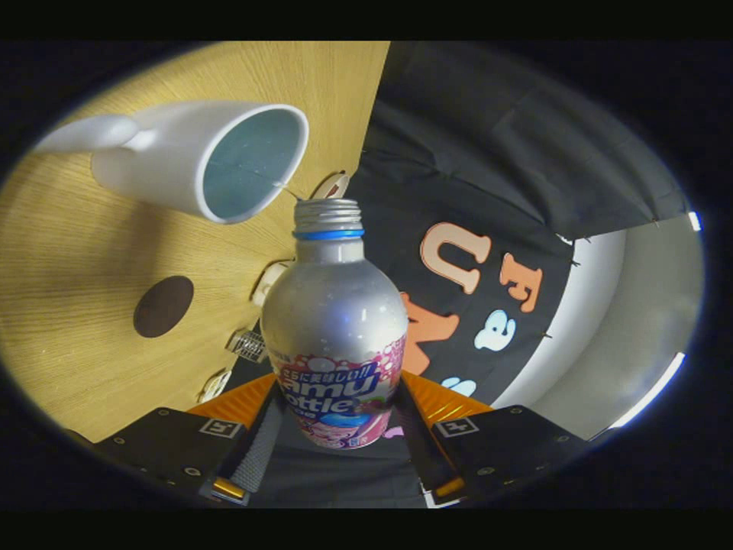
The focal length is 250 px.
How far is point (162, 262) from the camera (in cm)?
22.0
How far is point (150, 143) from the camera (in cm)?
6.6
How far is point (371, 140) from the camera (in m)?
0.690
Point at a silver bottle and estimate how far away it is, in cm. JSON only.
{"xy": [335, 315], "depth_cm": 8.7}
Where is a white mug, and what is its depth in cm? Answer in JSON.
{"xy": [199, 157], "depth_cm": 6.7}
